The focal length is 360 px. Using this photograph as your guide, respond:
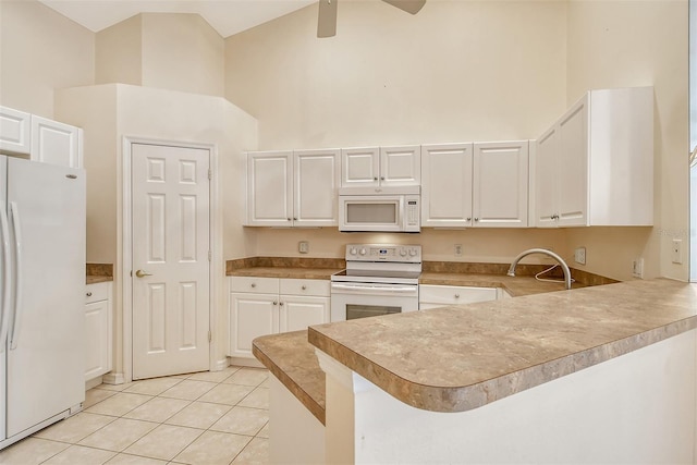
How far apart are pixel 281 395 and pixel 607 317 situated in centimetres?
95

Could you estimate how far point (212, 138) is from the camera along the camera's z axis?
3.33 m

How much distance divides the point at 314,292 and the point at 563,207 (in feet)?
6.79

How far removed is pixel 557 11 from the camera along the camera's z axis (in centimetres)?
329

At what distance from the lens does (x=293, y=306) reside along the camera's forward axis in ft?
10.9

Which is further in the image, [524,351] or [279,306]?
[279,306]

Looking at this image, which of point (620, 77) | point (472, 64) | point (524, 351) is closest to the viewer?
point (524, 351)

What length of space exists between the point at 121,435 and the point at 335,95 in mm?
3358

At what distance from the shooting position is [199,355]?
328 centimetres

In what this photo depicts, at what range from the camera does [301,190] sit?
11.7 ft

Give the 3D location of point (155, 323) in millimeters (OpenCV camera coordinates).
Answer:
(-1658, 785, 3131)

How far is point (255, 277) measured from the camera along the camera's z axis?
3.42 meters

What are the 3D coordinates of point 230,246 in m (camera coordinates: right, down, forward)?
(-1.14, 0.14, 3.53)

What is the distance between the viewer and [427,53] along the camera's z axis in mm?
3594

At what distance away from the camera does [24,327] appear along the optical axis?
2213mm

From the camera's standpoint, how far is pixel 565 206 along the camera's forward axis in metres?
2.28

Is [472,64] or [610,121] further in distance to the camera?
[472,64]

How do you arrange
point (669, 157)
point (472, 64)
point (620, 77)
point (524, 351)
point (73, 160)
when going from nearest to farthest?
point (524, 351)
point (669, 157)
point (620, 77)
point (73, 160)
point (472, 64)

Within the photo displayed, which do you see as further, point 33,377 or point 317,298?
point 317,298

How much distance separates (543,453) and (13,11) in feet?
13.9

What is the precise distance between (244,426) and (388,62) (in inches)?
135

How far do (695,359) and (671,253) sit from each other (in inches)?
29.0

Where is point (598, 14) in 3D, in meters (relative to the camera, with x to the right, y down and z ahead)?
(1.72, -1.50, 2.51)
